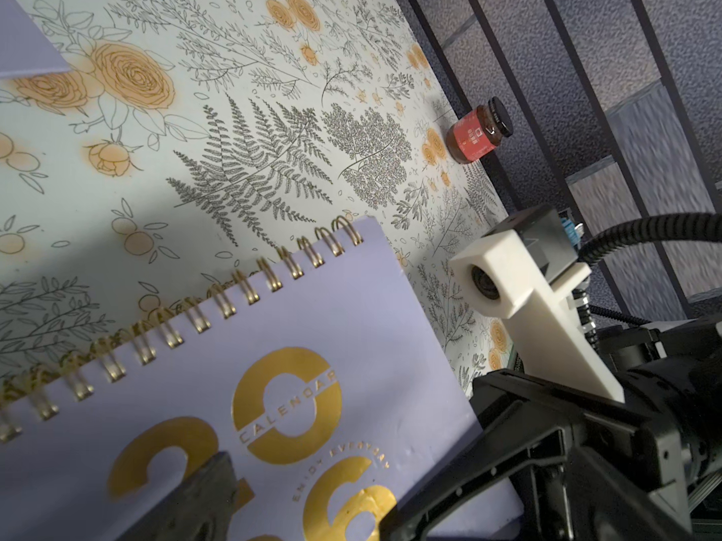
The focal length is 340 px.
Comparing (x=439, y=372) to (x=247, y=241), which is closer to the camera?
(x=439, y=372)

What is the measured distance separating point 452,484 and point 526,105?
623 mm

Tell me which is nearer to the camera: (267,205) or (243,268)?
(243,268)

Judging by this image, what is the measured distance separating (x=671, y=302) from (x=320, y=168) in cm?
68.4

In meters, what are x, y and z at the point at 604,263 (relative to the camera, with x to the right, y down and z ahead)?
(0.469, -0.013, 0.605)

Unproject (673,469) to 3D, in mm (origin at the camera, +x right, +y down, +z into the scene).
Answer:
(115, 68, 112)

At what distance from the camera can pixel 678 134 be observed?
1.560ft

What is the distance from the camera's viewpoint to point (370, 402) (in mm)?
132

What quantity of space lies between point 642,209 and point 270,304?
2.211 feet

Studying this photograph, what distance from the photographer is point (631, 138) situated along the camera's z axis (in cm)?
50.9

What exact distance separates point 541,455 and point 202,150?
0.795 ft

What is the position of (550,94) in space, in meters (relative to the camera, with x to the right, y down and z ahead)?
(0.324, -0.281, 0.547)

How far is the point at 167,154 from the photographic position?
0.21 meters

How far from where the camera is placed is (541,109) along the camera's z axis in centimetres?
56.2

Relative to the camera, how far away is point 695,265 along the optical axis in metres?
0.53

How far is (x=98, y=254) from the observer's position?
0.569 ft

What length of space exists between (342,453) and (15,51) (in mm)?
223

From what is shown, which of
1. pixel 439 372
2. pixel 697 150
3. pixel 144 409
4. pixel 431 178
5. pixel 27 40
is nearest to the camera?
pixel 144 409

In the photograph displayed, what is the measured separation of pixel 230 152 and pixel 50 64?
88mm

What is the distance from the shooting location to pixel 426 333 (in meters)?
0.14

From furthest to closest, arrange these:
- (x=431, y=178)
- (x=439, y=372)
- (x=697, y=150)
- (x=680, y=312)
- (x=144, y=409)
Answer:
(x=680, y=312), (x=697, y=150), (x=431, y=178), (x=439, y=372), (x=144, y=409)

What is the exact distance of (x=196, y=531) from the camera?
0.280 feet

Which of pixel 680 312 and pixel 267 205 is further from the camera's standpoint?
pixel 680 312
